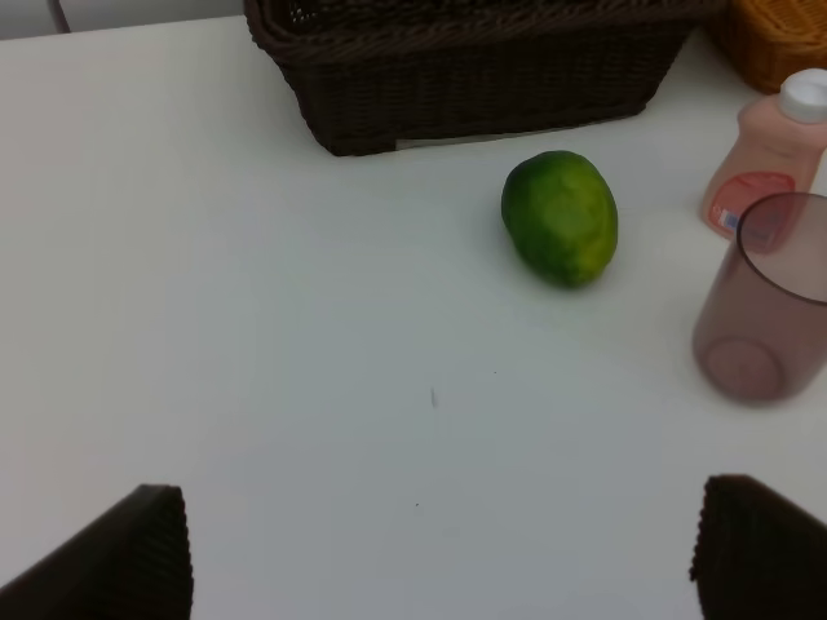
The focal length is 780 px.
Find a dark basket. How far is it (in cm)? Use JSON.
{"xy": [383, 71], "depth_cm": 47.0}
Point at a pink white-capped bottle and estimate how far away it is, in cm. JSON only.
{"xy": [777, 155], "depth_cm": 43.0}
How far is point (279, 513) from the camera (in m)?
0.38
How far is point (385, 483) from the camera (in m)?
0.39
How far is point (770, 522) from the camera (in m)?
0.10
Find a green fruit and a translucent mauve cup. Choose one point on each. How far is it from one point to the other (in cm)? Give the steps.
Green fruit: pixel (558, 203), depth ≈ 44.1 cm
Translucent mauve cup: pixel (759, 342), depth ≈ 38.4 cm
Difference across the image ≈ 11.6 cm
Depth difference = 44.1 − 38.4 = 5.7 cm
Straight-line distance = √(difference across the image² + depth difference²) = √(11.6² + 5.7²) = 12.9 cm
